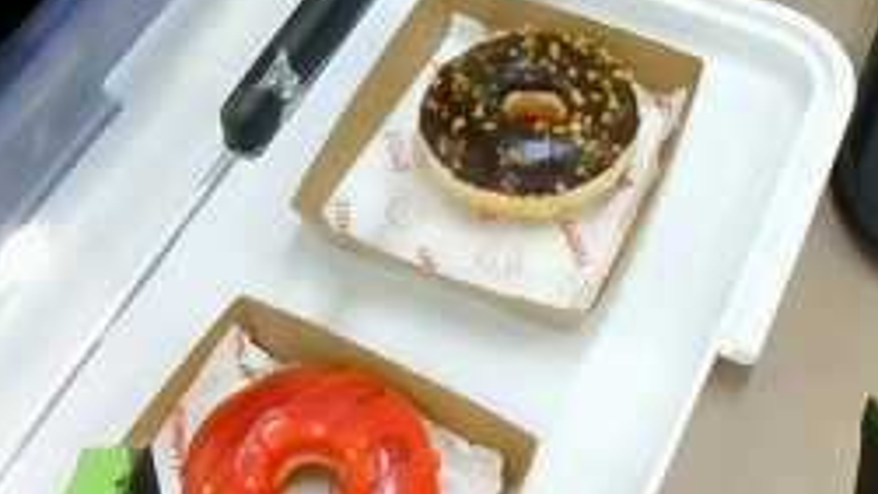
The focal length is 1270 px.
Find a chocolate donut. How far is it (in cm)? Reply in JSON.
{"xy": [533, 110], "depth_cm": 53.6}
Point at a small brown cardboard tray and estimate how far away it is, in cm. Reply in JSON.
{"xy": [659, 64], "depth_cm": 55.8}
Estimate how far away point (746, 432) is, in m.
0.465
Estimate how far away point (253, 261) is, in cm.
52.4
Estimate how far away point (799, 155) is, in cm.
52.6
